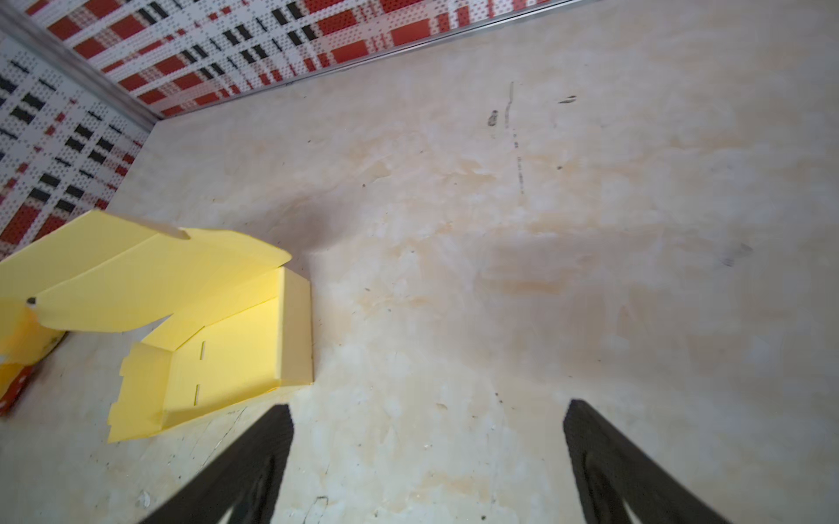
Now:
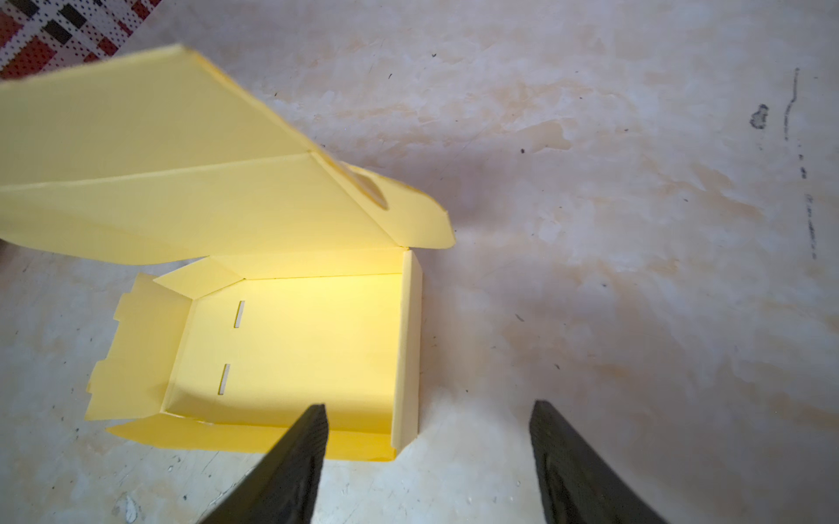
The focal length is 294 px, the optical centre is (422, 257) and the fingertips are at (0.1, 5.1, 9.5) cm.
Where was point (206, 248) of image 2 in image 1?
[163, 309]
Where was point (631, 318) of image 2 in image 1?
[428, 265]
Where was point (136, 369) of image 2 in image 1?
[139, 404]
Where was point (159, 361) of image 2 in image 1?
[154, 396]
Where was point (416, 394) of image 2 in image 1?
[309, 358]
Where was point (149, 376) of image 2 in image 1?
[149, 408]
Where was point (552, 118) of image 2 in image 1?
[379, 158]
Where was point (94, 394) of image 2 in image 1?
[113, 426]
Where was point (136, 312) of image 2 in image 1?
[134, 367]
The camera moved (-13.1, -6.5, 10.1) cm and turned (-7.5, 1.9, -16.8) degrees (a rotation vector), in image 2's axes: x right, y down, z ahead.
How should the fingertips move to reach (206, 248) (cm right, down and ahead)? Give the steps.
Match in image 1: (163, 309)
Lens distortion: small, but non-square pixels can throw off triangulation
Estimated depth ≈ 18.4 cm
Right of the camera = (x - centre x) × depth / focal length = (206 - 422) × 18.4 / 294 = -13.5 cm
Down from the camera = (y - centre y) × depth / focal length = (248 - 257) × 18.4 / 294 = -0.6 cm
From the fingertips = (right, down, depth) - fingertips = (-13.5, -0.6, 18.4) - (0.1, 5.1, 9.5) = (-13.6, -5.7, 8.9) cm
Between the fingers? no
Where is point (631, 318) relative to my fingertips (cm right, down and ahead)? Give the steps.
Match in image 1: (428, 265)
Lens distortion: small
Corrected for the turn = (428, 265) rotated by (7.5, -1.9, 16.8) degrees = (421, 227)
Parallax in x = 421 - 631 = -210 px
Pixels from centre = 421 - 422 = -1 px
Depth = (focal length × move right - pixels from centre × move ahead) / parallax = (294 × (-13.1) - (-1) × 10.1) / (-210) = (-3851.4 - (-10.1)) / (-210) = -3841.3 / (-210) = 18.3 cm
Right of the camera ≈ 13.0 cm
Down from the camera ≈ 3.5 cm
From the fingertips = (right, down, depth) - fingertips = (13.0, 3.5, 18.3) - (0.1, 5.1, 9.5) = (12.9, -1.6, 8.8) cm
Between the fingers? no
